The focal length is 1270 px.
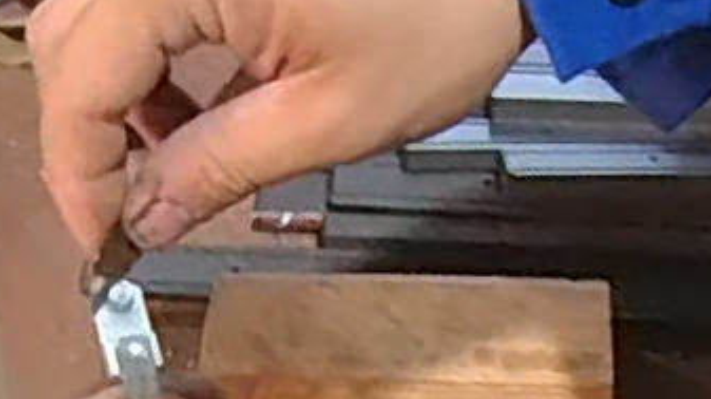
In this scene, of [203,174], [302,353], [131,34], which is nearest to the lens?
[131,34]

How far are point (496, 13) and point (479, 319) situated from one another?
448mm

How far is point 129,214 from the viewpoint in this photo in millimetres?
329

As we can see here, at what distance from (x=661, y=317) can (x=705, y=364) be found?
4.0 centimetres

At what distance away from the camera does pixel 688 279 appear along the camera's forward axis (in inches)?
31.82

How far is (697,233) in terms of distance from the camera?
80.4 cm

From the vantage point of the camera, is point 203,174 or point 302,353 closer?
point 203,174

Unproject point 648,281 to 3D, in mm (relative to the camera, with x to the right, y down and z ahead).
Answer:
(189, 53, 811)

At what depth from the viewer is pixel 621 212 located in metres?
0.81

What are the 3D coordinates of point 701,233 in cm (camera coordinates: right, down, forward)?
(22.2, 2.2, 80.4)

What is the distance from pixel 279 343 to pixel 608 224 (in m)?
0.23

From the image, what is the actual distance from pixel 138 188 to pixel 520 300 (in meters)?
0.45

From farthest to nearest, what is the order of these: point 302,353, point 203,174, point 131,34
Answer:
point 302,353 → point 203,174 → point 131,34

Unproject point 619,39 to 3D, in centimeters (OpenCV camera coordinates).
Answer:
(6.6, -4.0, 31.4)

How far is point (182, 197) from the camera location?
0.33m

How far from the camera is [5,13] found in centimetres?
97.0

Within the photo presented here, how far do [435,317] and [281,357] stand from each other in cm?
9.2

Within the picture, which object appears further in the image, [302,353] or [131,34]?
[302,353]

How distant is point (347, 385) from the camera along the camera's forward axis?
2.375ft

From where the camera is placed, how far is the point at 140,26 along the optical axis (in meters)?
0.30

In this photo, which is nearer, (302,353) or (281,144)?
(281,144)

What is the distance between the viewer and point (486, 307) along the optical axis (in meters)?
0.74

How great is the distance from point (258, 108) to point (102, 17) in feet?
0.14
